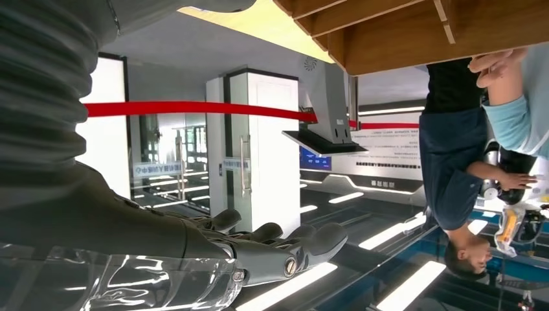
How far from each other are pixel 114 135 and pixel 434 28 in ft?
10.727

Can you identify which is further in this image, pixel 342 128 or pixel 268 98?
pixel 268 98

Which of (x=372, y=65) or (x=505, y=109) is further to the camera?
(x=505, y=109)

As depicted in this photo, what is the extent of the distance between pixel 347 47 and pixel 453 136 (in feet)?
5.367

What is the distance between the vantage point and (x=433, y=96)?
1.681 metres

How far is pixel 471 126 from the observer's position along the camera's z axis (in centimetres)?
155.7

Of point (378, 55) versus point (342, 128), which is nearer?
point (378, 55)

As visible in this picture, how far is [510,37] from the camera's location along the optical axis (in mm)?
197

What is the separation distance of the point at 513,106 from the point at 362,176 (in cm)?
675.5

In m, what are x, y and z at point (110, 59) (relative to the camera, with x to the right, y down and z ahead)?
(-1.753, -1.069, 2.976)

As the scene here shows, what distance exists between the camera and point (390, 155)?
6.638 metres

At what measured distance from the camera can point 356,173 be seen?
736.2 centimetres

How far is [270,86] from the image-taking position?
3876 mm

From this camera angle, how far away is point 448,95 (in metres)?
1.597

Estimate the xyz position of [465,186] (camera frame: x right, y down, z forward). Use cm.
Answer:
(108.0, 15.2, 155.0)

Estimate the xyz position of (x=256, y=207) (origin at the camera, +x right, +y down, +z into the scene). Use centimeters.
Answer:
(-21.3, 61.3, 358.6)

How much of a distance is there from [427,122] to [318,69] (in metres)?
0.768

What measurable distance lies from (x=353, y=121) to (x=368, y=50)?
1.817 meters

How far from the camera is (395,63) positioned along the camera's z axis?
0.251 meters

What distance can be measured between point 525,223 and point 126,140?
3468 millimetres

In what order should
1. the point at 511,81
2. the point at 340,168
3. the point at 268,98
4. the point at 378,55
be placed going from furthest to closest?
the point at 340,168, the point at 268,98, the point at 511,81, the point at 378,55

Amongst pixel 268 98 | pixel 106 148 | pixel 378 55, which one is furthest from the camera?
pixel 268 98

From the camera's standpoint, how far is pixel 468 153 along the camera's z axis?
1.585 metres
